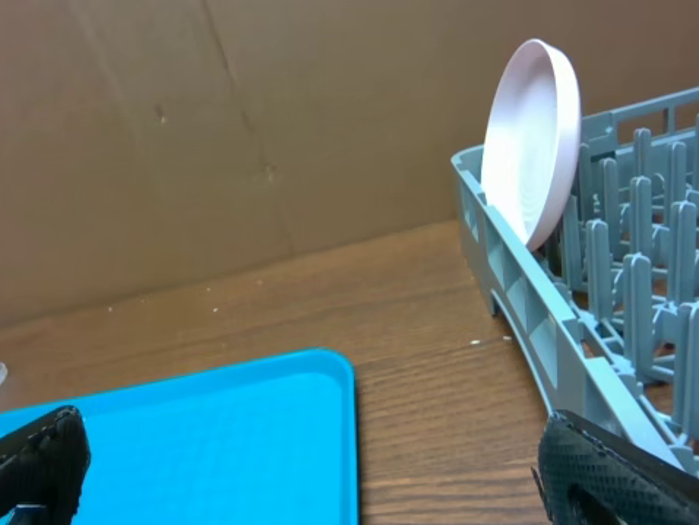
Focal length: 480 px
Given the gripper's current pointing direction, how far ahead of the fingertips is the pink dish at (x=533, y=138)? ~35.9cm
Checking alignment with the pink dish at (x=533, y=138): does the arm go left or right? right
